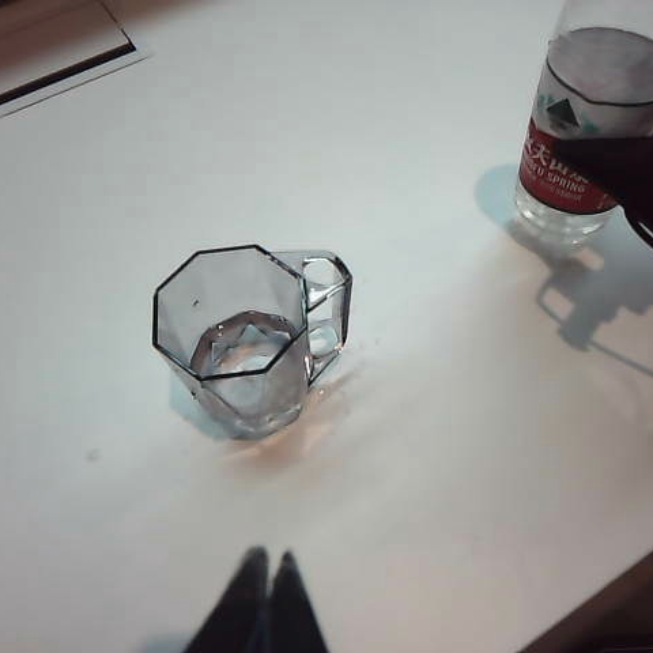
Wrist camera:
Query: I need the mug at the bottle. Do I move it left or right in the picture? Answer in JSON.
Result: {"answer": "right"}
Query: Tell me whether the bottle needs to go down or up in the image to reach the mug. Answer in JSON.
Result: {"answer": "down"}
